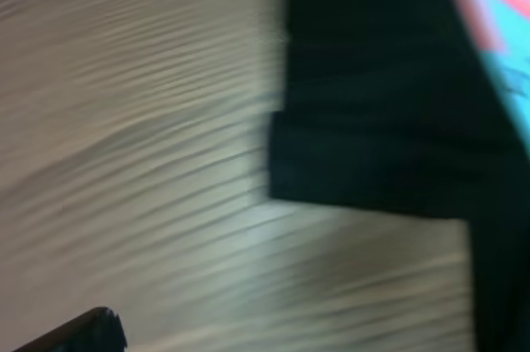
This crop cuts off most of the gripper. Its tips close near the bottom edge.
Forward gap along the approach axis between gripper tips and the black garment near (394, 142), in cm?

Roughly 16.5 centimetres ahead of the tips.

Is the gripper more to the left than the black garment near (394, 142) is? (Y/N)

Y

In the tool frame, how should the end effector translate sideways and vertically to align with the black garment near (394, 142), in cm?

It's 3.1 centimetres right and 2.4 centimetres down.

